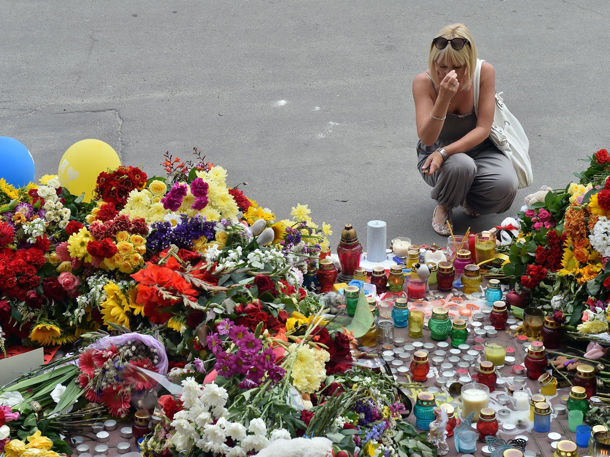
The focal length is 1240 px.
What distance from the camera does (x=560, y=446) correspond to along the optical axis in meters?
3.95

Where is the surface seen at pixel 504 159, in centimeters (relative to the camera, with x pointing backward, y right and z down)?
(-808, 130, -45)

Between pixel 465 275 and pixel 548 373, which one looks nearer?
pixel 548 373

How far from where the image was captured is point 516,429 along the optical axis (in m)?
4.43

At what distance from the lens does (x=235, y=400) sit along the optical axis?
143 inches

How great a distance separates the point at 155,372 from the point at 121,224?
121 centimetres

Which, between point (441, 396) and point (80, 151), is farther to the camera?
point (80, 151)

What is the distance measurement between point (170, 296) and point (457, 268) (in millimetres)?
2571

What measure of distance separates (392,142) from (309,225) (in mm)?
4876

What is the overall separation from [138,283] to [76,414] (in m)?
0.81

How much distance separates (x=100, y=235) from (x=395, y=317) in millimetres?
1491

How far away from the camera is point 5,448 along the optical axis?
12.7 ft

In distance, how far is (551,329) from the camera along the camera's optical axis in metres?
5.29

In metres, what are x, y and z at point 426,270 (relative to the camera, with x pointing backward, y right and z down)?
(-6.45, 0.63, 0.22)

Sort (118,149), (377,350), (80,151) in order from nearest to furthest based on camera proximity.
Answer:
(377,350) → (80,151) → (118,149)

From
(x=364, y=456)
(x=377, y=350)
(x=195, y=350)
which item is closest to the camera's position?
(x=364, y=456)

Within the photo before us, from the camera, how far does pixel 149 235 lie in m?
5.51

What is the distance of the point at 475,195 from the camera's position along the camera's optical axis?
26.9 ft

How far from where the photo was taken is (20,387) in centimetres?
461

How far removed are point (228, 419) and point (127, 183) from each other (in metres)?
2.59

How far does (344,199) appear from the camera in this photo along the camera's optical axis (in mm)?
9336

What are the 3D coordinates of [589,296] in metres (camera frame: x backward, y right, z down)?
(-5.25, 1.21, 0.29)
